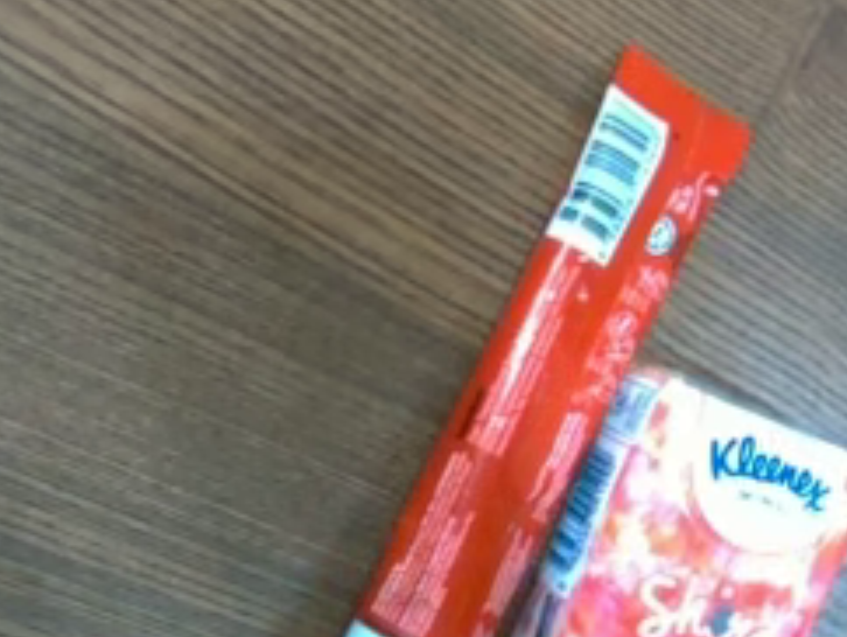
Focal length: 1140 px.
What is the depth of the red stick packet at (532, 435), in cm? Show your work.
Physical span: about 2.7 cm
Opposite edges: (462, 401), (579, 458)
Apparent span = sqrt((579 - 462)^2 + (458 - 401)^2) = 130 px
Depth = focal length * physical span / apparent span = 1140 * 2.7 / 130 = 23.7 cm
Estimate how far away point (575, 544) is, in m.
0.222
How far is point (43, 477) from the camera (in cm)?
20.8
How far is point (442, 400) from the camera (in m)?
0.228
